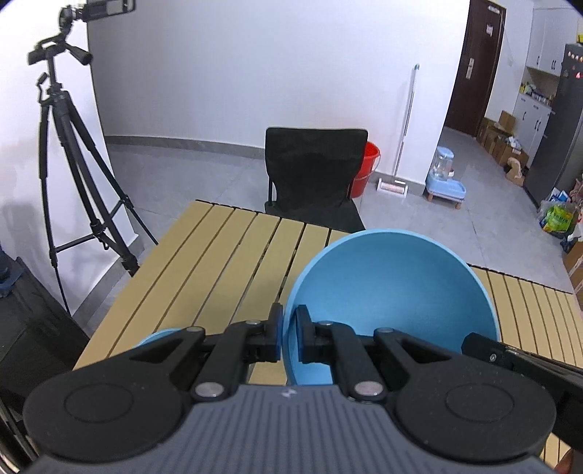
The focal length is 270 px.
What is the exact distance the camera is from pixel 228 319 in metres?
0.44

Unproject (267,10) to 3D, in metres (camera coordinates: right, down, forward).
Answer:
(-0.141, -1.381, 1.169)

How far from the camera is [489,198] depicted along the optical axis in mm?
1844

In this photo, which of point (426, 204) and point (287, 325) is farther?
point (426, 204)

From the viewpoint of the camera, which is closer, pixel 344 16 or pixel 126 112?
pixel 344 16

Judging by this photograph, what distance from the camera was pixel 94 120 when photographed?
2.355 feet

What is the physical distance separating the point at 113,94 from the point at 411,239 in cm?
275.6

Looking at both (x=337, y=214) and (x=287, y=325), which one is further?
(x=337, y=214)

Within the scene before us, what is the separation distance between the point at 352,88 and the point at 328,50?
0.27 m

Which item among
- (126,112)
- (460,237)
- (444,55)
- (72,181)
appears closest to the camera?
(72,181)

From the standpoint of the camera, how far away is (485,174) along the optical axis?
7.229 feet

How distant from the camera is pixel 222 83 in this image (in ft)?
5.22

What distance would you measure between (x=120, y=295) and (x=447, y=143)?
11.083 feet

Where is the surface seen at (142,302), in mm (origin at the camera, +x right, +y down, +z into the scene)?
(-280, 111, 451)

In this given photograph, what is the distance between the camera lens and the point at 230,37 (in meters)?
1.34

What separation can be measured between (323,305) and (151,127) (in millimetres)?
2426

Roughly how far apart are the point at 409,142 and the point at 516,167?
1.86 meters

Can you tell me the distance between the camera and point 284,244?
0.58 m

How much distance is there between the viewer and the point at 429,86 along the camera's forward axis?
121.7 cm

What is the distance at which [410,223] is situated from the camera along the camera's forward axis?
1487mm

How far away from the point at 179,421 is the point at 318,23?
5.615 ft

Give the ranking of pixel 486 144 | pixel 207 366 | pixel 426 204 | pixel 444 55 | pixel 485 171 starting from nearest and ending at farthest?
pixel 207 366, pixel 444 55, pixel 426 204, pixel 485 171, pixel 486 144

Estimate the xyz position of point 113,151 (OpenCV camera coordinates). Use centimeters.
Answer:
(-171.2, -89.2, 211.2)
